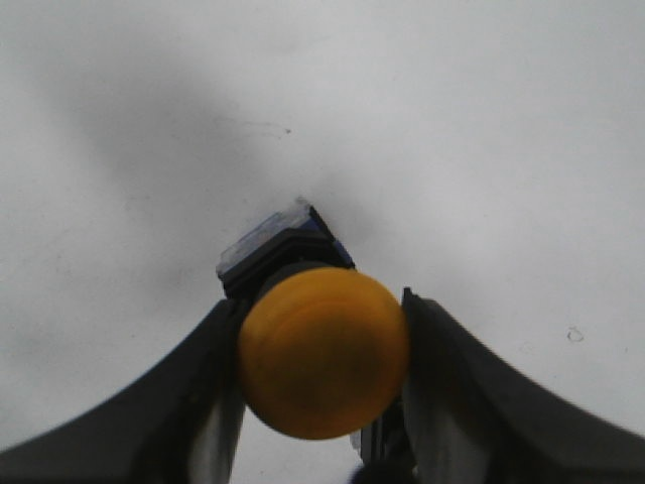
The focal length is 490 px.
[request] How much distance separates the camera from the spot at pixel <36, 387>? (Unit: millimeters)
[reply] Around 165 mm.
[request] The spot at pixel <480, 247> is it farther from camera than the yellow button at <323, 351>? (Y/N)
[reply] Y
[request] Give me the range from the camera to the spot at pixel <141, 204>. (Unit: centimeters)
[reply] It's about 16 cm away.
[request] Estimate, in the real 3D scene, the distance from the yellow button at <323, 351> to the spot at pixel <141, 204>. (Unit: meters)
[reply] Best guess: 0.09 m.
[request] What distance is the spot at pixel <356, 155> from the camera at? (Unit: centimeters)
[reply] It's about 17 cm away.
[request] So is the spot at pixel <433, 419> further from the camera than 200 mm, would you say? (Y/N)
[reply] N
